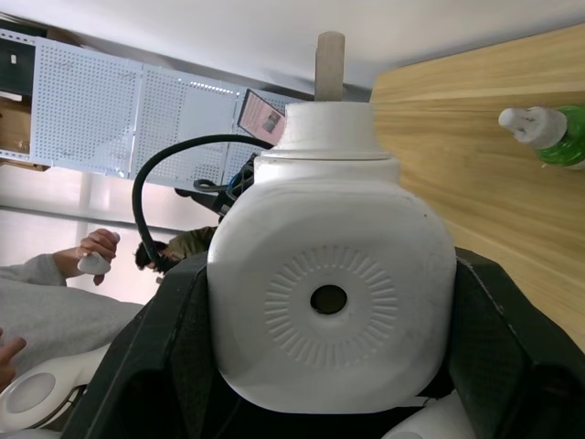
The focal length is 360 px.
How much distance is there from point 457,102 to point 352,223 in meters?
0.48

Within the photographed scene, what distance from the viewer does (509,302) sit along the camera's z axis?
0.213ft

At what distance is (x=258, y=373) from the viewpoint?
82 mm

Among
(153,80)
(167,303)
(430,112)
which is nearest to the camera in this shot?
(167,303)

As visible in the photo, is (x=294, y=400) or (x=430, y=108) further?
(x=430, y=108)

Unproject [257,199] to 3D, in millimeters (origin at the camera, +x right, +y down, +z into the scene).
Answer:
(-7, -4, 76)

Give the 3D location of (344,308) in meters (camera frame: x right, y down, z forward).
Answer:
(0.012, 0.020, 0.080)

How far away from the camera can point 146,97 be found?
1.33 metres

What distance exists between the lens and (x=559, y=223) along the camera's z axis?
0.31 meters

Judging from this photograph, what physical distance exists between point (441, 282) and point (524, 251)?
12.89 inches

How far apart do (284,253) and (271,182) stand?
16 mm

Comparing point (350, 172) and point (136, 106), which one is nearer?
point (350, 172)

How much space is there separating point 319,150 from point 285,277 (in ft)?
0.10

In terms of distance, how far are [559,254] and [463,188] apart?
14.7 centimetres

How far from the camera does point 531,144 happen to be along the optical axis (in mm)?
268

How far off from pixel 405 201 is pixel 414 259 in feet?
0.04

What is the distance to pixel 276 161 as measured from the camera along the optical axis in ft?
0.27

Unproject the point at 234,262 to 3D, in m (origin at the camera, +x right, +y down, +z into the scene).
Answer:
(-0.012, 0.009, 0.075)

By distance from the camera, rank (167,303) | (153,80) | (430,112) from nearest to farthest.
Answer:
1. (167,303)
2. (430,112)
3. (153,80)

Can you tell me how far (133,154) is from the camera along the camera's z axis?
1.39m

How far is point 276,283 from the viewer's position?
0.254ft

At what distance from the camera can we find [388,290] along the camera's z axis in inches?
3.05

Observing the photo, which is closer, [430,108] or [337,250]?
[337,250]
